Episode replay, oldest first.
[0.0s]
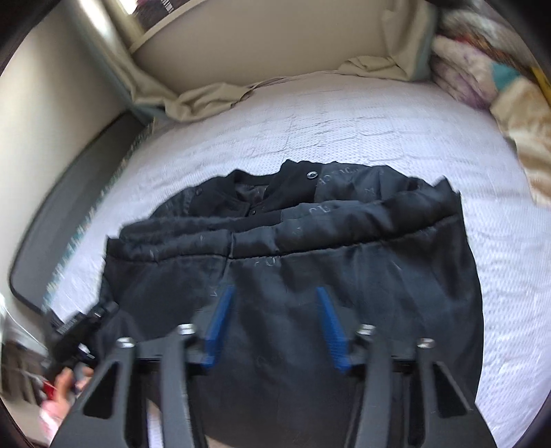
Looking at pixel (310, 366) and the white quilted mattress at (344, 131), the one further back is the white quilted mattress at (344, 131).
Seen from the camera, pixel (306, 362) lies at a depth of 150 mm.
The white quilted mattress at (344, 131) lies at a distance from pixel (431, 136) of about 171 mm.
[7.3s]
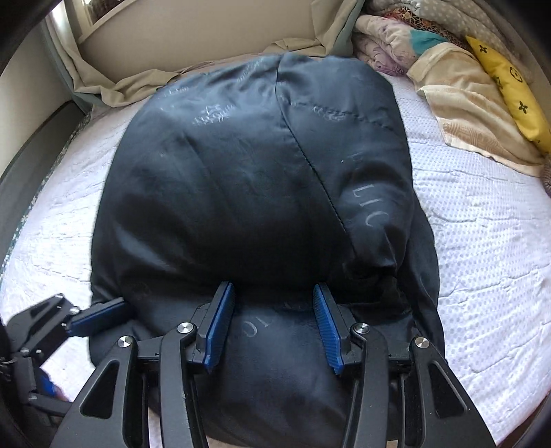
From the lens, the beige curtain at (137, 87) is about 569 mm away.
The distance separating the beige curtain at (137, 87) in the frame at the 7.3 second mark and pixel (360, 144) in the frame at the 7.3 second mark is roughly 928 mm.
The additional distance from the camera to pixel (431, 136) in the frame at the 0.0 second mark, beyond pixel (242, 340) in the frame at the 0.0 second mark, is 88 mm.
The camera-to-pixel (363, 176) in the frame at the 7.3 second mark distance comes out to 92 mm.
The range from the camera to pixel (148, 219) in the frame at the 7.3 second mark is 106 mm.
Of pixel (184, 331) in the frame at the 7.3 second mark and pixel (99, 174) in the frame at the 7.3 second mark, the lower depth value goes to pixel (184, 331) in the frame at the 7.3 second mark.
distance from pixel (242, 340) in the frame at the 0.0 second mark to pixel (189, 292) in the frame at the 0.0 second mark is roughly 80 mm
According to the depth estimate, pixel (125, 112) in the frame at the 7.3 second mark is 549 mm from the camera.
